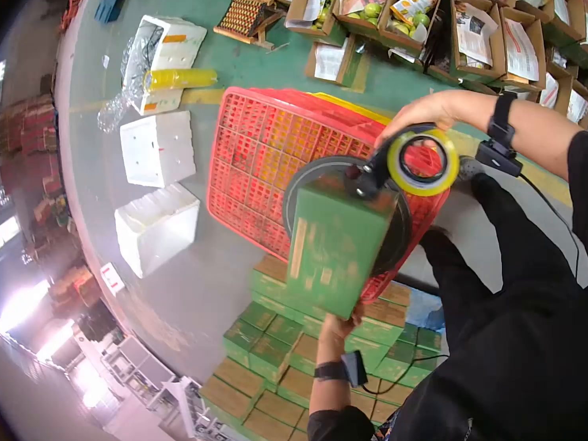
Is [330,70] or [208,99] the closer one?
[330,70]

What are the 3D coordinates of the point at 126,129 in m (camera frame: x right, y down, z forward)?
(-1.457, -0.753, 1.604)

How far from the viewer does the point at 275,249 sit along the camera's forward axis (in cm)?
67.7

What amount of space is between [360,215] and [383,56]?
82.9 cm

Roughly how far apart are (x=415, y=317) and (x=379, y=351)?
0.405 m

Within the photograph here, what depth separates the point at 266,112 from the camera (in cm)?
51.6

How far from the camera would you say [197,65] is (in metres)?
1.220

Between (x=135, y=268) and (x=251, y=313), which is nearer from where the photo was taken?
(x=251, y=313)

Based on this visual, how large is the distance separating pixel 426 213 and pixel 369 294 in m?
0.262

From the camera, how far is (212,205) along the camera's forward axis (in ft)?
2.375

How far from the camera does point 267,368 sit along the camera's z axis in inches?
37.18

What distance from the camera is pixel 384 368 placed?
977 mm

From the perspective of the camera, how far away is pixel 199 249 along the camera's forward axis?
196.0 centimetres

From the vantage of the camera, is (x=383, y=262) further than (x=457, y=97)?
Yes

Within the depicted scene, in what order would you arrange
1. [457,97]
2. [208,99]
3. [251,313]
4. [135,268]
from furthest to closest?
1. [135,268]
2. [208,99]
3. [251,313]
4. [457,97]

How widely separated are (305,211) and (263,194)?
10.18 inches

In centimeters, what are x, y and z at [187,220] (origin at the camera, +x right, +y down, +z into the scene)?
(-77.1, -0.3, 163.2)

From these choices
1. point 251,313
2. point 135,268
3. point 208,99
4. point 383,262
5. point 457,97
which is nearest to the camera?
point 457,97

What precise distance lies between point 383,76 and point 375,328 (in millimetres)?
1084

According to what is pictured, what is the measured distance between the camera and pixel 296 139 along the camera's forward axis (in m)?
0.509

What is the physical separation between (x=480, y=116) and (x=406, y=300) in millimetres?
936

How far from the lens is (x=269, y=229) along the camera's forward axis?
0.657 m

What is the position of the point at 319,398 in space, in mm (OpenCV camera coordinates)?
(35, 321, 352)
